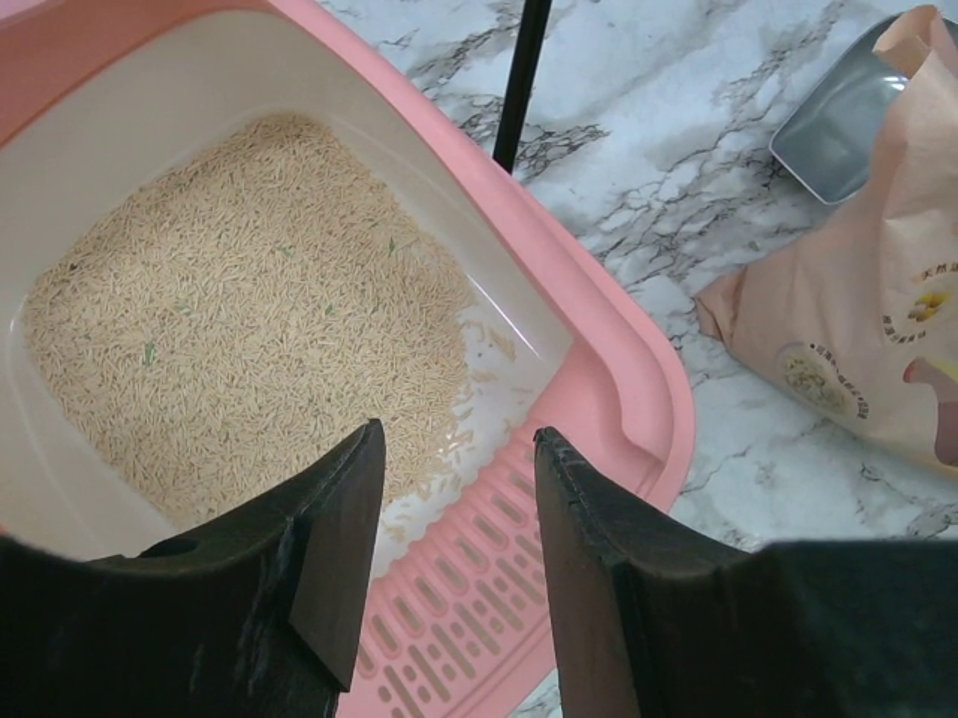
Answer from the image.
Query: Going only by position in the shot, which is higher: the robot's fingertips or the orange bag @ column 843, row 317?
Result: The orange bag @ column 843, row 317.
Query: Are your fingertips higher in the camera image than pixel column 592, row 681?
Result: Yes.
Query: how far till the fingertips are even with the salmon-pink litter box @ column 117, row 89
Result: 22.5 centimeters.
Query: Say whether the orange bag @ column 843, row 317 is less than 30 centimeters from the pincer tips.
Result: Yes.
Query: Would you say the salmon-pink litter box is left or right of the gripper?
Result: Left.
